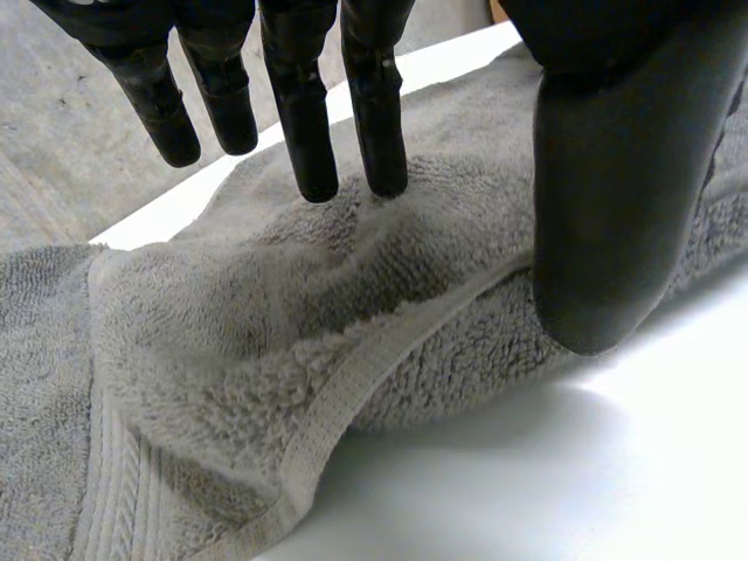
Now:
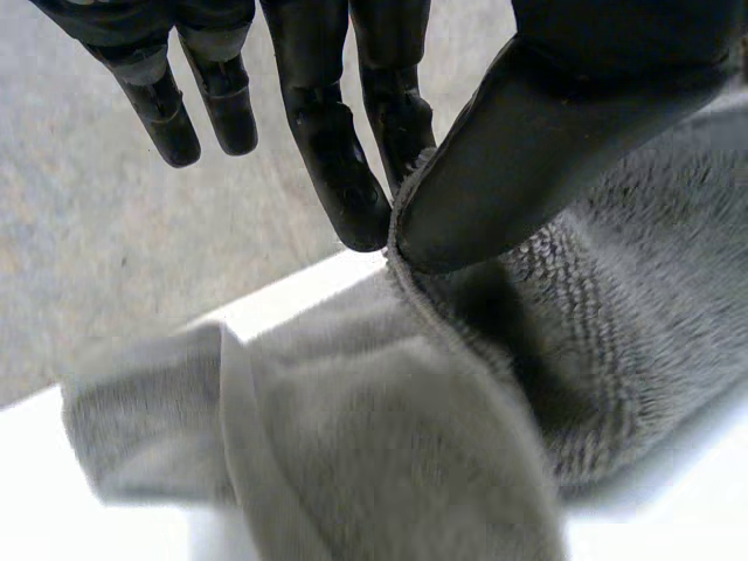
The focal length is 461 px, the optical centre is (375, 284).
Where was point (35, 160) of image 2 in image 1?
out of view
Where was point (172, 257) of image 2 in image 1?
out of view
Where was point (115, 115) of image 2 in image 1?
out of view
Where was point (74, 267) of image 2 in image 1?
out of view
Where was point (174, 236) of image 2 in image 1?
out of view
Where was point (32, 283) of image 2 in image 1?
out of view
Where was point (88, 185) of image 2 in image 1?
out of view
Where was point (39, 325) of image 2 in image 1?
out of view
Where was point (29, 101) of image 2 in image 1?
out of view
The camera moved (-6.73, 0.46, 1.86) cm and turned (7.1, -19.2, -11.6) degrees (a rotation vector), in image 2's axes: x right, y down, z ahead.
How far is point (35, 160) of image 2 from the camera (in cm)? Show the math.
In image 1: out of view, so can't triangulate
Depth ≈ 49.6 cm
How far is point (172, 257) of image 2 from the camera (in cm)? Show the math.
In image 1: out of view, so can't triangulate
Depth ≈ 57.0 cm
